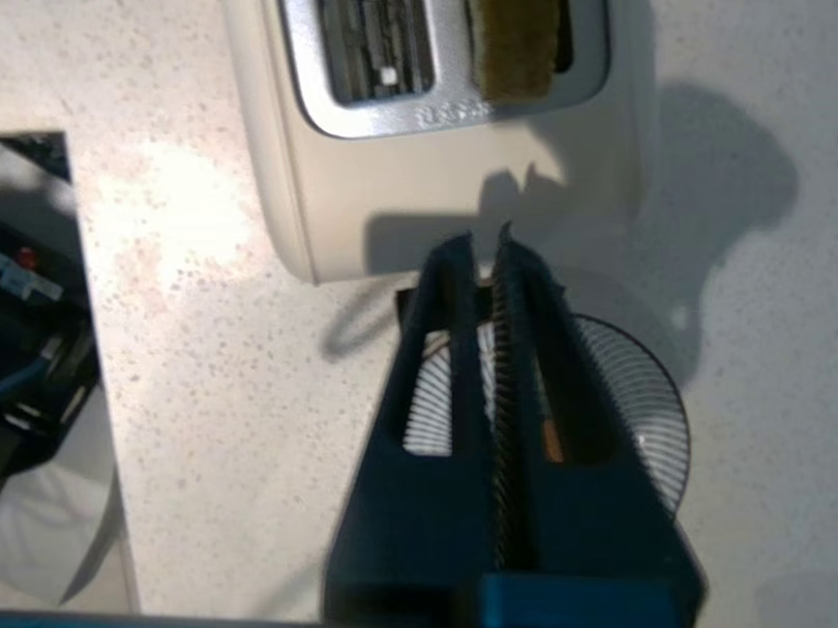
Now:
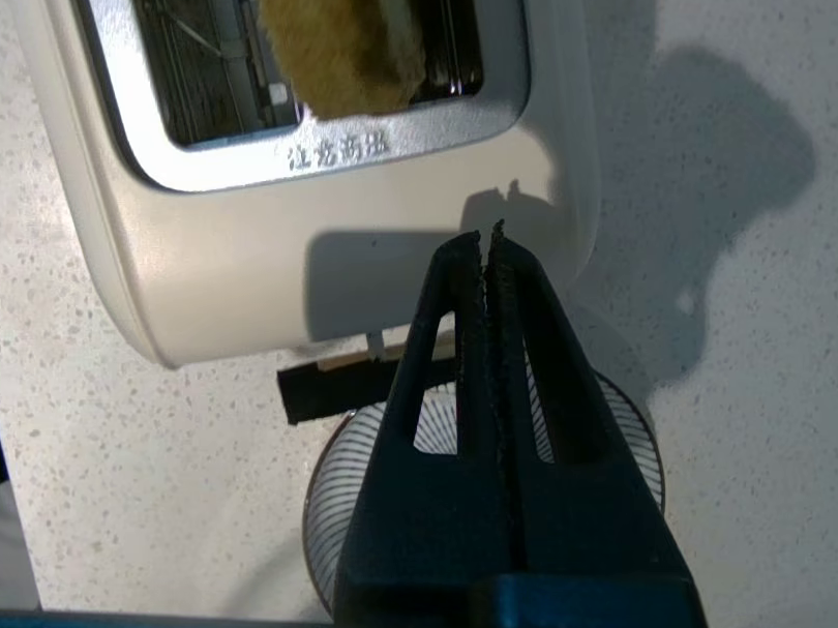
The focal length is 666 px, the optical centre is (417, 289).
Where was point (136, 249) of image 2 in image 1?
[303, 183]
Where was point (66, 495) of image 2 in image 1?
[157, 437]
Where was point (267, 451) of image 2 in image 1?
[336, 403]
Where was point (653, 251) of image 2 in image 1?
[682, 236]
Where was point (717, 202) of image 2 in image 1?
[740, 193]
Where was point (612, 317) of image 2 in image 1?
[645, 294]
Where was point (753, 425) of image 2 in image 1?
[770, 399]
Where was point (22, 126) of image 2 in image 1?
[144, 107]
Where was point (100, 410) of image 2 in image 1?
[192, 360]
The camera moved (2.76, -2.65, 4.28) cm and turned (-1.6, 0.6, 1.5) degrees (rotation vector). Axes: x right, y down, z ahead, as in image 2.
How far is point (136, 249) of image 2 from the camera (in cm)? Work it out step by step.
Match in image 1: (303, 183)
Lens distortion: small
Corrected for the turn = (303, 183) rotated by (1.6, -0.6, -1.5) degrees = (292, 167)
Parallax in x = 292 - 136 = 156 px
Pixels from centre = 292 - 417 = -125 px
Depth = (focal length * move right - pixels from centre * move ahead) / parallax = (666 * 2.76 - (-125) * 4.28) / 156 = (1838.16 - (-535)) / 156 = 2373.16 / 156 = 15.2 cm
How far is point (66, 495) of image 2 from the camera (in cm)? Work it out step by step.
Match in image 1: (157, 437)
Lens distortion: small
Corrected for the turn = (157, 437) rotated by (1.6, -0.6, -1.5) degrees = (154, 425)
Parallax in x = 154 - 66 = 88 px
Pixels from centre = 154 - 417 = -263 px
Depth = (focal length * move right - pixels from centre * move ahead) / parallax = (666 * 2.76 - (-263) * 4.28) / 88 = (1838.16 - (-1125.64)) / 88 = 2963.8 / 88 = 33.7 cm
